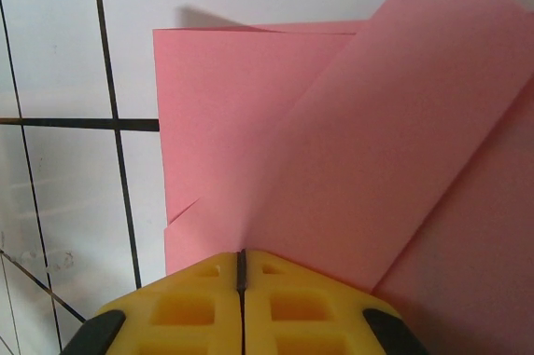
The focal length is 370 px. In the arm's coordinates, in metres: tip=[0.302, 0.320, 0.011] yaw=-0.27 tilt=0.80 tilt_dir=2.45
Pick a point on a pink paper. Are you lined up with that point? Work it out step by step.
Pink paper: pixel (340, 184)
Spot straight below the gripper: (247, 268)
Gap right in the image ≈ 0.026 m
Gap up in the image ≈ 0.028 m
Image right, in the arm's axes = (cos(yaw), sin(yaw)) = (cos(-0.27), sin(-0.27)) = (0.964, -0.267)
Image up, in the arm's axes = (-sin(yaw), cos(yaw)) = (0.267, 0.964)
Move = gap right × image right + gap up × image up = 0.026 × (0.964, -0.267) + 0.028 × (0.267, 0.964) = (0.033, 0.020) m
Goal = tip + move = (0.302, 0.320) + (0.033, 0.020) = (0.335, 0.340) m
Length of the move = √(0.033² + 0.020²) = 0.039 m
Lined up (within 0.02 m)? 0.039 ≥ 0.02, so no
